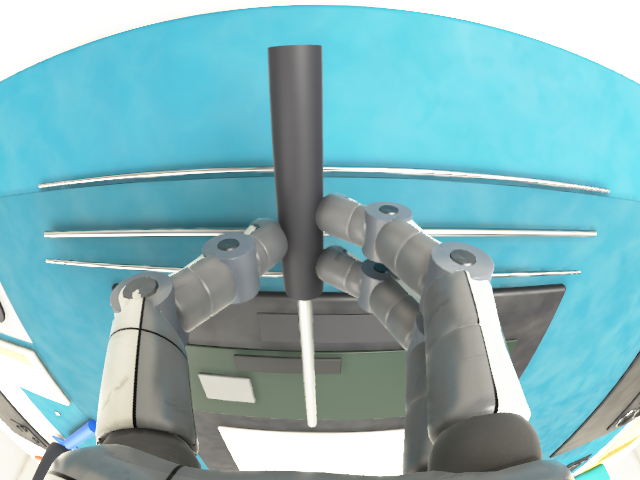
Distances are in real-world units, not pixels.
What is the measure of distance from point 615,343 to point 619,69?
34.1 centimetres

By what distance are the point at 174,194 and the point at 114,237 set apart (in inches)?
2.73

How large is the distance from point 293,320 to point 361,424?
17.4cm

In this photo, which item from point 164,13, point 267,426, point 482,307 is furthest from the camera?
point 267,426

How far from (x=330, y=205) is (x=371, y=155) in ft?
0.288

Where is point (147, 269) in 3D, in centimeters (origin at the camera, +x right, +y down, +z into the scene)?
(-12.3, 2.1, 20.4)

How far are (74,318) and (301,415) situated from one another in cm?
25.7

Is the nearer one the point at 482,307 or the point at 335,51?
the point at 482,307

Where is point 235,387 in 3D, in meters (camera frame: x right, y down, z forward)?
(-0.078, 0.136, 0.265)

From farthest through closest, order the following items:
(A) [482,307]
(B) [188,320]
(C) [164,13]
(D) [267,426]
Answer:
(D) [267,426], (C) [164,13], (B) [188,320], (A) [482,307]

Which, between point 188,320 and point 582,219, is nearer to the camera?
point 188,320

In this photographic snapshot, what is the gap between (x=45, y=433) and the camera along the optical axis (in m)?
0.490

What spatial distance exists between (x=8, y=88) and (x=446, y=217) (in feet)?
1.187

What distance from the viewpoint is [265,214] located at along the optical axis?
0.202 m

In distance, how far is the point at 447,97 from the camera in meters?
0.168

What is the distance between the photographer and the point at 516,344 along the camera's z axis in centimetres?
25.2

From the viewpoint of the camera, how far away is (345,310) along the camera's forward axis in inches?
8.99

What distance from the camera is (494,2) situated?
0.145 metres

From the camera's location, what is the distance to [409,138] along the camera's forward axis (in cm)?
18.1

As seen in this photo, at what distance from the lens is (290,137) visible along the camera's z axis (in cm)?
10.0

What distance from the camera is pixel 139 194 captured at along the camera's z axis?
0.195 meters

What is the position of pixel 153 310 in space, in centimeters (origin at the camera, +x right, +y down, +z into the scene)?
(-4.3, 1.8, 7.3)

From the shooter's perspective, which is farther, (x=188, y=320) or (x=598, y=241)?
(x=598, y=241)
